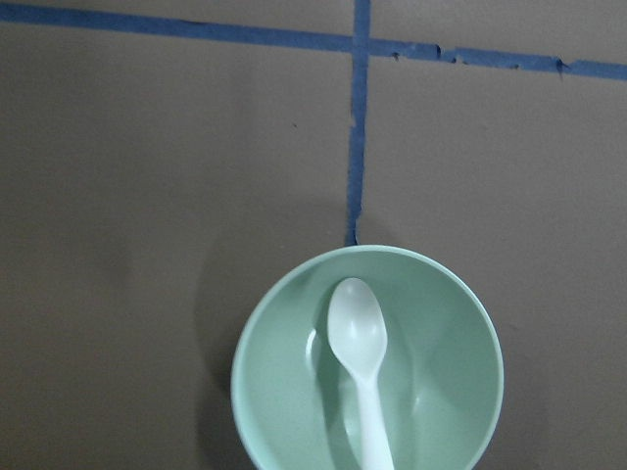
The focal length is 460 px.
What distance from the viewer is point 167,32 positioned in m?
0.258

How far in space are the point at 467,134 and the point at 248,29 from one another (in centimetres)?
14.5

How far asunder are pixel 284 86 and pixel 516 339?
0.212m

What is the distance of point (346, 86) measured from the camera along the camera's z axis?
0.270m

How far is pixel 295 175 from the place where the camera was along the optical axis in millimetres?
269

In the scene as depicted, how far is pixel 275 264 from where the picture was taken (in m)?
0.269

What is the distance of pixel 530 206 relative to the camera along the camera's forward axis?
286 millimetres

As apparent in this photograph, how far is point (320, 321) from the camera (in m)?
0.263

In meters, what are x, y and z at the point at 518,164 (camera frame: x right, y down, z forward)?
(0.128, -0.046, 0.284)

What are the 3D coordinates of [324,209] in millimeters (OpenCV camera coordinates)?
(6, -17, 271)

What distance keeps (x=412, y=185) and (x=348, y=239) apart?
0.051 m

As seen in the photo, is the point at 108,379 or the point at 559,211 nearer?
the point at 108,379

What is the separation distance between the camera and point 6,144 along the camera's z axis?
25.0 centimetres

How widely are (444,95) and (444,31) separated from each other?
0.125 feet

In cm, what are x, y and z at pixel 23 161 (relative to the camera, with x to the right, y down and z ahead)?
(-16.1, -4.2, 25.1)

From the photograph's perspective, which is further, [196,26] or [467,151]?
[467,151]

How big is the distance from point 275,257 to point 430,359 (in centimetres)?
10.7

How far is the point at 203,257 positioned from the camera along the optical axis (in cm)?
26.4

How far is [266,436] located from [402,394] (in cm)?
8.2

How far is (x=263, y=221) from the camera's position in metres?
0.268

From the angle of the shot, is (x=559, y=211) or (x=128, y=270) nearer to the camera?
(x=128, y=270)
